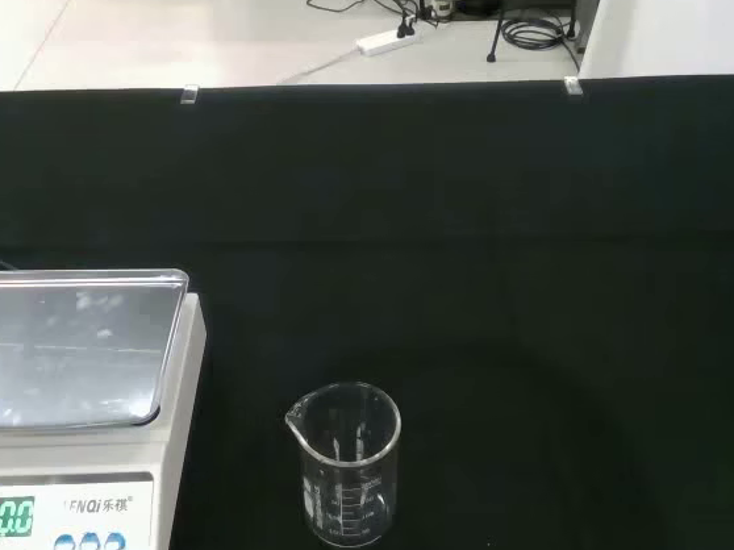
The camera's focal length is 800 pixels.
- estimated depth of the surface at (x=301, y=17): 317.7 cm.
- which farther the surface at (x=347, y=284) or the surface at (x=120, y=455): The surface at (x=347, y=284).
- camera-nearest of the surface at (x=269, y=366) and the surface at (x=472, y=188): The surface at (x=269, y=366).
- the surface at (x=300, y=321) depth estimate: 71.4 cm.
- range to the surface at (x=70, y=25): 310.0 cm.
